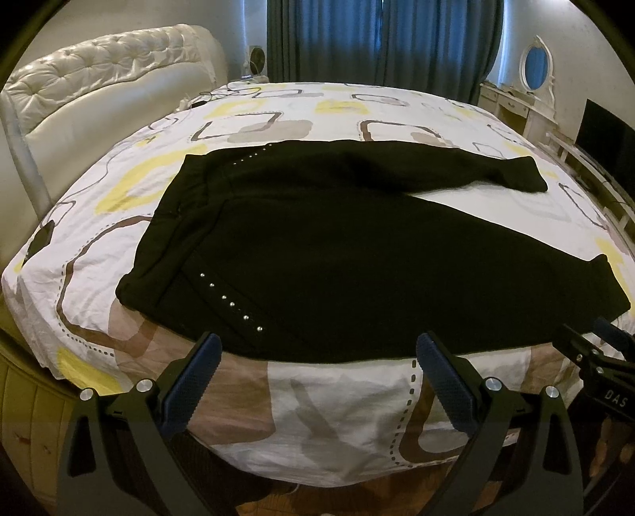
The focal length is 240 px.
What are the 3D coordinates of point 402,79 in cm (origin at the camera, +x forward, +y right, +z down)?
(219.0, 102.4, -225.1)

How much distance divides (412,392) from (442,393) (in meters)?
0.109

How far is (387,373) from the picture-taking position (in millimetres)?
174

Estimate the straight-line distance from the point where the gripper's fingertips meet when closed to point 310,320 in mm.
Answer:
65

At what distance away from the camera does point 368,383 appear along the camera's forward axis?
6.75 inches

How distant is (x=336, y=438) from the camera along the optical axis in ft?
0.568

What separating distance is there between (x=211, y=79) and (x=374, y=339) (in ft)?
5.417

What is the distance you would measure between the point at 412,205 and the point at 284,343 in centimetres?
24.0

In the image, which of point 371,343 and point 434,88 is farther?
point 434,88

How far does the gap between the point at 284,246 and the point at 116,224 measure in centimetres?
31.4

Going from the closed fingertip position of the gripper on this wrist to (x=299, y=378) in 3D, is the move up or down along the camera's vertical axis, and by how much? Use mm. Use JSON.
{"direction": "down", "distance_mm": 53}

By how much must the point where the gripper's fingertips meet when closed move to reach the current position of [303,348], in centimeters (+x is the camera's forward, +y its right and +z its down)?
(5.0, -1.1, 3.0)

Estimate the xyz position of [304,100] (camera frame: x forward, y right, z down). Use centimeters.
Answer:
(79.7, -5.5, -64.5)

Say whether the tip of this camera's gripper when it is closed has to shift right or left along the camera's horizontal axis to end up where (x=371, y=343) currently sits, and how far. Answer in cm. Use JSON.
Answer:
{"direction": "right", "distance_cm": 4.3}

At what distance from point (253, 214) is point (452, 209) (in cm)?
26.8

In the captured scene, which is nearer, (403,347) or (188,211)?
(403,347)

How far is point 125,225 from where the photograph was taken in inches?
11.70

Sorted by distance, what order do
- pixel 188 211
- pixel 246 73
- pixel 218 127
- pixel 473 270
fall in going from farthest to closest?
pixel 246 73 → pixel 218 127 → pixel 188 211 → pixel 473 270

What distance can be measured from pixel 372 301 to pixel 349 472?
0.174 meters

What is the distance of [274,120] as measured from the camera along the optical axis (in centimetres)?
60.8

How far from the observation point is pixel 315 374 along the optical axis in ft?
0.571

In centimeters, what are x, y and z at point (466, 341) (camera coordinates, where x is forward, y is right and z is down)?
(18.1, 13.3, 6.9)

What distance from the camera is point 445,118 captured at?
0.756 meters

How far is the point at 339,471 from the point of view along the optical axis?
17.0cm

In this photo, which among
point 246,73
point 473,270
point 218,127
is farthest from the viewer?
point 246,73

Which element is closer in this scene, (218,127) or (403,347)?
(403,347)

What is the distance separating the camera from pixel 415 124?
24.44 inches
